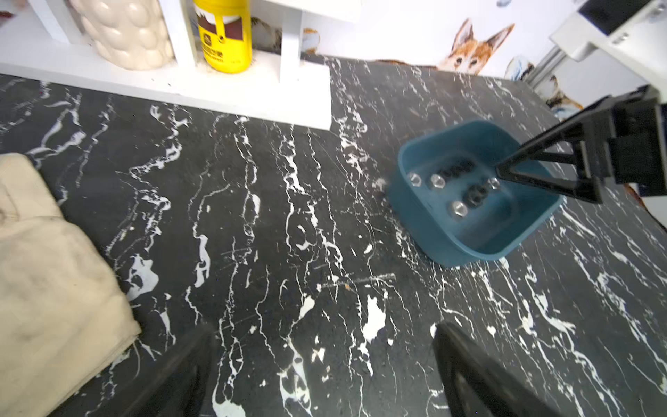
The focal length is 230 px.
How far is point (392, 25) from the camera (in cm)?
49.5
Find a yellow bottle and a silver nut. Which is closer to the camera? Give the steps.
Yellow bottle: at (223, 16), depth ≈ 30.5 cm
Silver nut: at (438, 181), depth ≈ 36.1 cm
Comparison: 30.5 < 36.1
Answer: yellow bottle
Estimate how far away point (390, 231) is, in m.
0.309
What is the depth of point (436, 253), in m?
0.281
